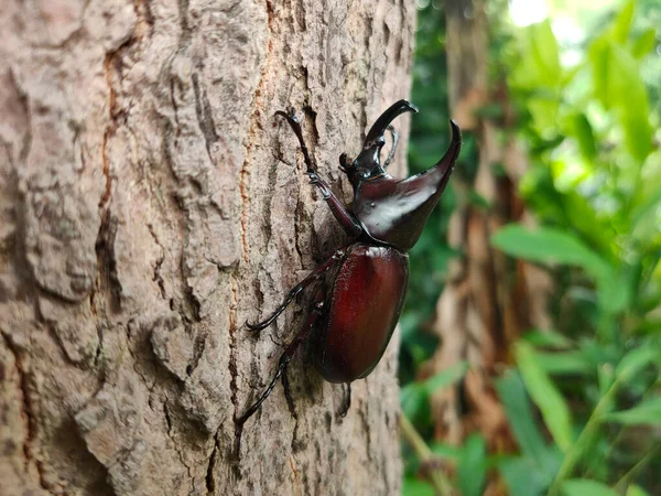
- How much does the rhinoceros beetle at [364, 259] measure along its longest side? Use centimeters. Reply in plain English.
- The physical length of the rhinoceros beetle at [364, 259] comes to roughly 6.7 cm.
